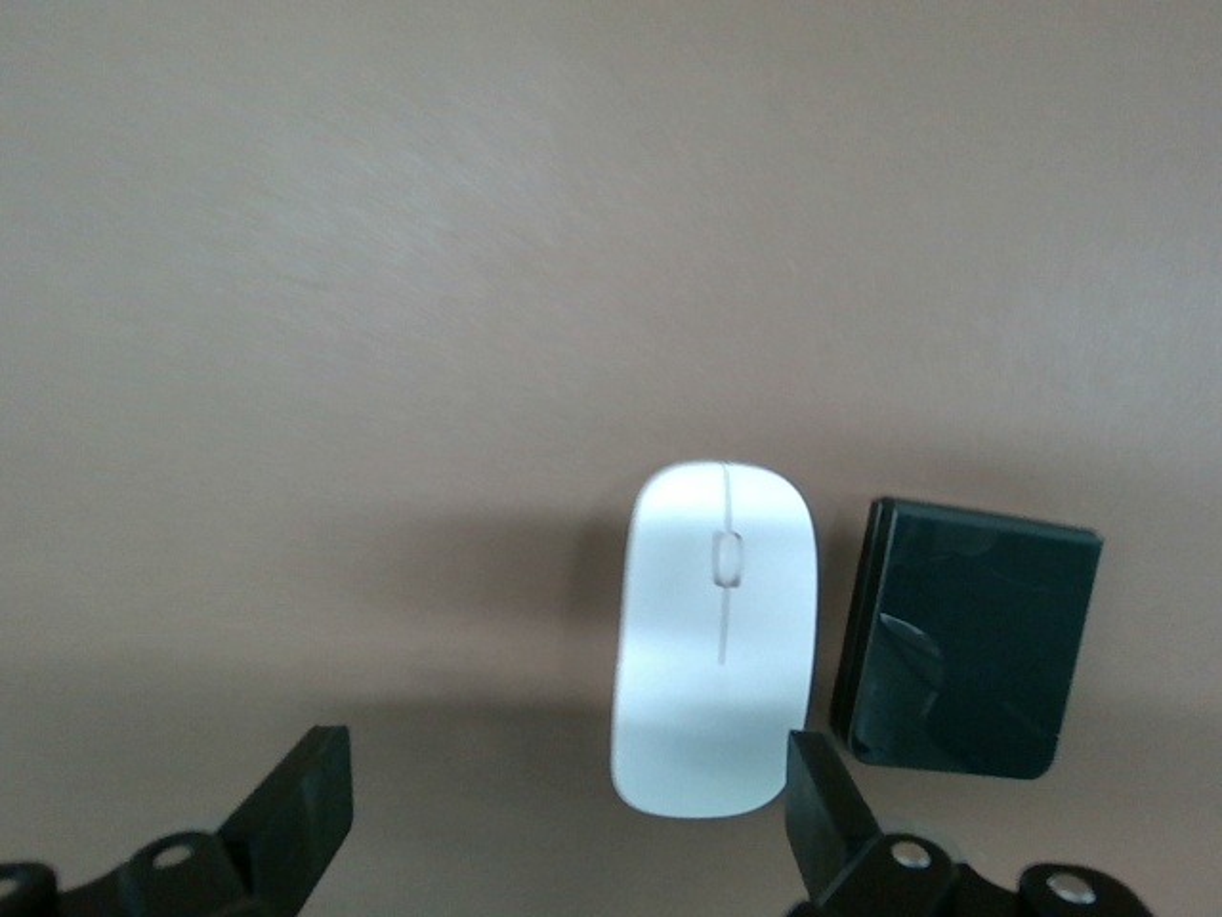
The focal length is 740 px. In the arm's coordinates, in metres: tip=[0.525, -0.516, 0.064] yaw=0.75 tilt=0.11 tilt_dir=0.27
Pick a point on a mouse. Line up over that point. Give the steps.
Mouse: pixel (715, 663)
Going straight down, the gripper lands at: (561, 632)
Gap right in the picture ≈ 0.045 m
Gap up in the picture ≈ -0.005 m
Picture right, in the arm's axes = (cos(yaw), sin(yaw)) = (cos(0.75), sin(0.75)) = (0.732, 0.682)
Picture up, in the arm's axes = (-sin(yaw), cos(yaw)) = (-0.682, 0.732)
Move = gap right * picture right + gap up * picture up = 0.045 * (0.732, 0.682) + (-0.005) * (-0.682, 0.732) = (0.036, 0.027) m
New position = tip + move = (0.525, -0.516) + (0.036, 0.027) = (0.561, -0.489) m
Length of the move = sqrt(0.036^2 + 0.027^2) = 0.045 m
Lined up before the move (within 0.02 m)? 0.045 >= 0.02, so no
